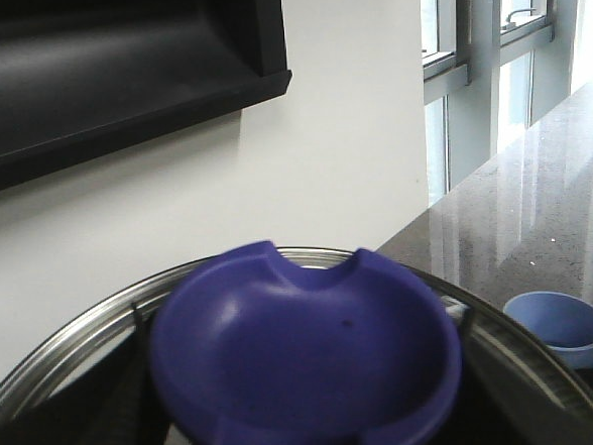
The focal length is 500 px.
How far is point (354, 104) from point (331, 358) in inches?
23.24

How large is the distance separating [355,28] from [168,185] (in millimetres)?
325

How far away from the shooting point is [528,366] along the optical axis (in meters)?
0.16

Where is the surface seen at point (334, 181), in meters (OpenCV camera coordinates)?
(0.051, -0.056, 0.666)

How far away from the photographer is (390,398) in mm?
99

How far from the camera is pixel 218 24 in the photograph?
438 millimetres

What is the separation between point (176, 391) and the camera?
0.290 feet

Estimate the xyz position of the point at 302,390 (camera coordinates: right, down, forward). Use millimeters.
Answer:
(1, 34, 102)

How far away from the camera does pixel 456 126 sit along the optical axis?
1.68 metres

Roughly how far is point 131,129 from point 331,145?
327 millimetres

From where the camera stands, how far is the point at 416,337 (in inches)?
4.18

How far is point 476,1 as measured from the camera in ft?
4.87

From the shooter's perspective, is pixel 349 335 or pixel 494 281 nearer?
pixel 349 335

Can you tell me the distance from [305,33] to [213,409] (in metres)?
0.54

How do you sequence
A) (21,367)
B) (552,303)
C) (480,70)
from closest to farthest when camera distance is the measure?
(21,367), (552,303), (480,70)

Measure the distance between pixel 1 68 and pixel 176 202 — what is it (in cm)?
19.6

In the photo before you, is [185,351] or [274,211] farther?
[274,211]

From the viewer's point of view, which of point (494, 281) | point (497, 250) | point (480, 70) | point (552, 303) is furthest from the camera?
point (480, 70)

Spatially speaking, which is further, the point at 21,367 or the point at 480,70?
the point at 480,70

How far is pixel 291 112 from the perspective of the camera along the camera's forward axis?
22.71 inches

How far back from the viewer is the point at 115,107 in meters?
0.36

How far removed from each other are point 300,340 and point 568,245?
0.73m

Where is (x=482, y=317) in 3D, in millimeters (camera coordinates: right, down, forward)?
(63, 32, 170)
